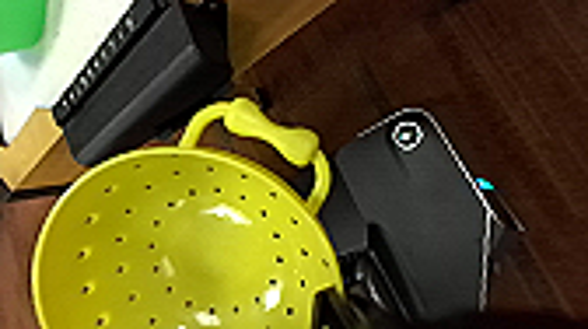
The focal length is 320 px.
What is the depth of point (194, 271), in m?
0.185
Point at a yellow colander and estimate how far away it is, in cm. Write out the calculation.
Position in the image: (176, 250)
Endpoints: (50, 213), (316, 213)
Size in pixels = 316 - 50 = 266 px
Physical size ≈ 14.1 cm
Depth = focal length × physical size / size in pixels = 320 × 14.1 / 266 = 17.0 cm
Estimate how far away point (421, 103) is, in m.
0.884
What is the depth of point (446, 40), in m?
0.824
